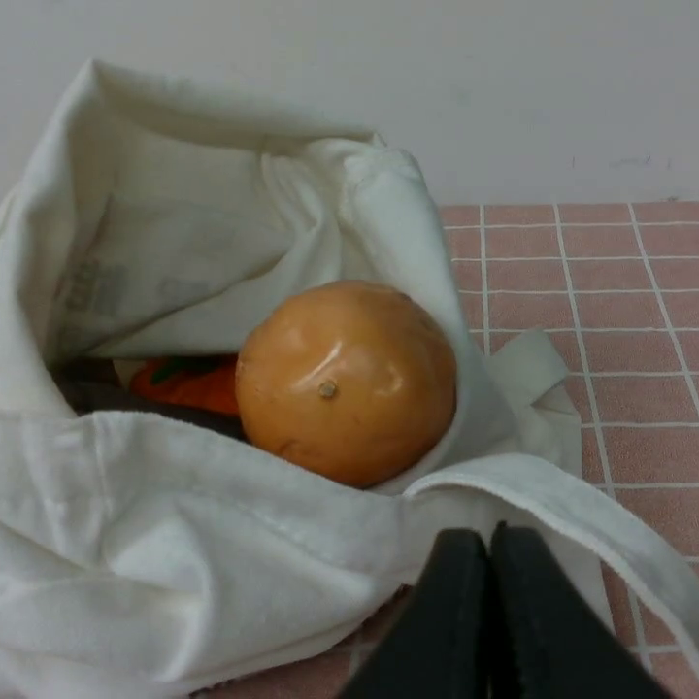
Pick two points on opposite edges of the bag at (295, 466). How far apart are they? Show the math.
Real size ≈ 17.6 cm
Edge pixels: (295, 109), (295, 660)
Apparent size = 660 − 109 = 551 px
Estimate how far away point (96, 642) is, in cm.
21.5
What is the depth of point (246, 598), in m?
0.225
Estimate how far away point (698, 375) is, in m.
0.434
